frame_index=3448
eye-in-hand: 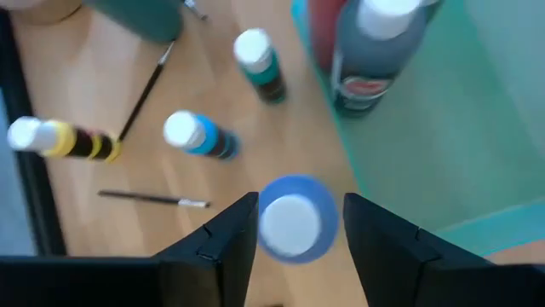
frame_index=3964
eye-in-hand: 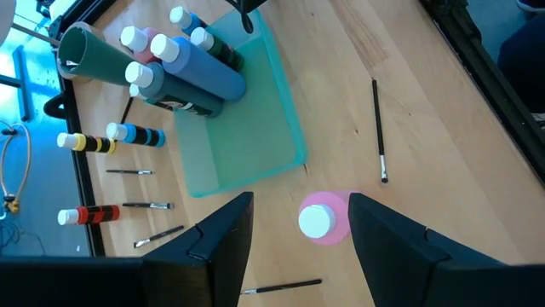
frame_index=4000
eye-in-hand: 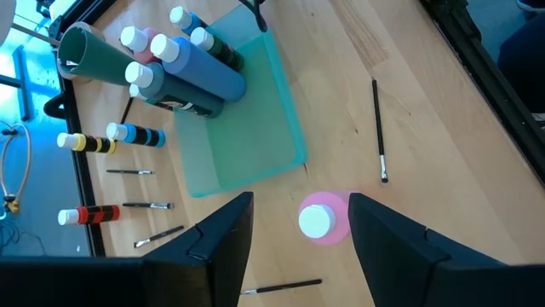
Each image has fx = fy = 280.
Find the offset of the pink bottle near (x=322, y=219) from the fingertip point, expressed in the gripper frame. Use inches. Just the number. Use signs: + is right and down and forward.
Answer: [1.1, 2.8, 3.9]
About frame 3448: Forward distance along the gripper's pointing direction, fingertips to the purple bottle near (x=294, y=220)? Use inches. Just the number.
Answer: 0.5
